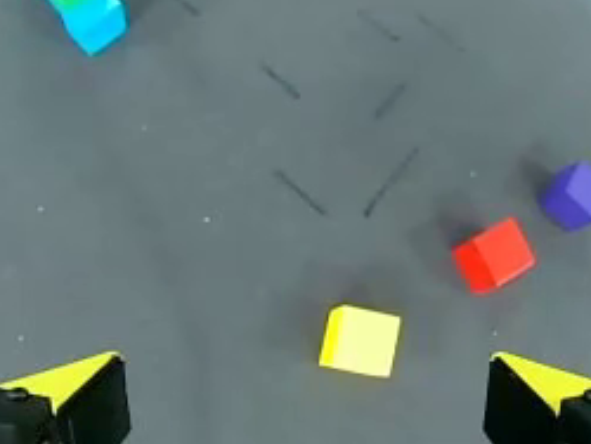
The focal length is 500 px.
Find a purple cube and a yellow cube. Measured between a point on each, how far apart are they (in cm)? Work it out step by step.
Purple cube: at (575, 201), depth ≈ 28.3 cm
Yellow cube: at (360, 343), depth ≈ 23.1 cm
Offset in the image plane ≈ 15.3 cm
Depth offset = 28.3 - 23.1 = 5.2 cm
Total distance = sqrt(offset in the image plane^2 + depth offset^2) = sqrt(15.3^2 + 5.2^2) = 16.2 cm
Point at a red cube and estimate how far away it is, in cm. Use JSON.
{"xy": [495, 256], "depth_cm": 25.9}
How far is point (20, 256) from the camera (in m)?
0.238
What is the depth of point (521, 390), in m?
0.089
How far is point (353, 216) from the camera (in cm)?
28.4
